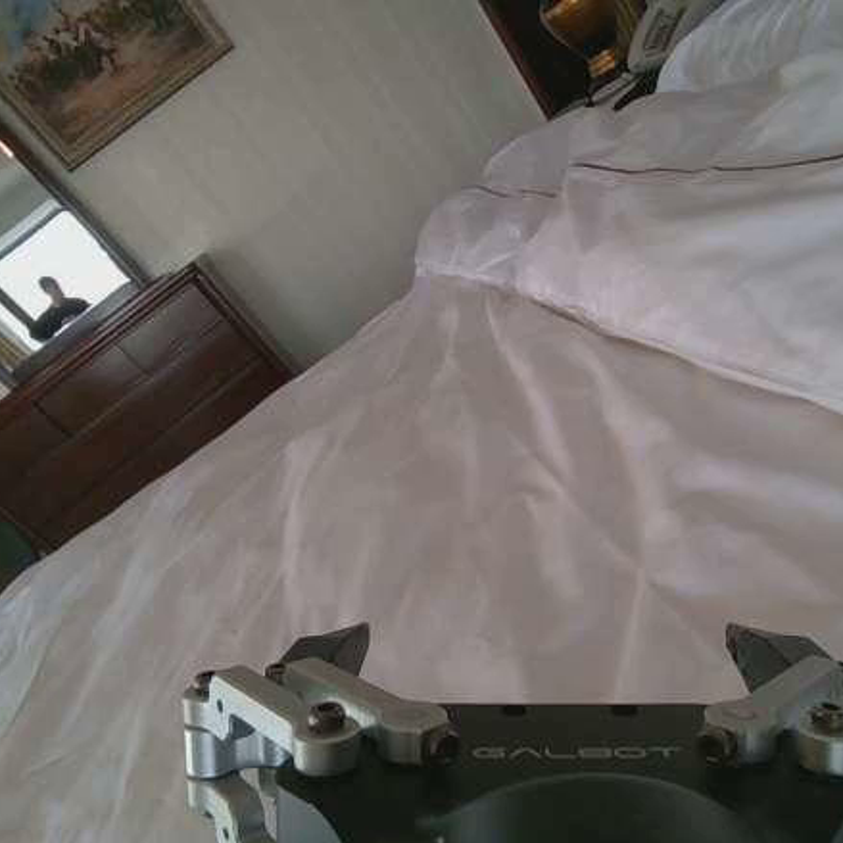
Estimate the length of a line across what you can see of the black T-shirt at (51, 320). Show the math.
True span ≈ 22.4 cm
Edge pixels: (33, 336), (78, 300)
Span in the image = sqrt((78 - 33)^2 + (336 - 300)^2) = 58 px
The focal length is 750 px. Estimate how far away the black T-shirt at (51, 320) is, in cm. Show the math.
Depth = focal length * true span / span in the image = 750 * 22.4 / 58 = 289.7 cm
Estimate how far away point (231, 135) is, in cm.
293.7
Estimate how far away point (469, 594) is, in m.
0.53
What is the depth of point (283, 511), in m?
0.86
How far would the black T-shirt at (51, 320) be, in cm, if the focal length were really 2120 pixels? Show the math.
Depth = focal length * true span / span in the image = 2120 * 22.4 / 58 = 818.8 cm
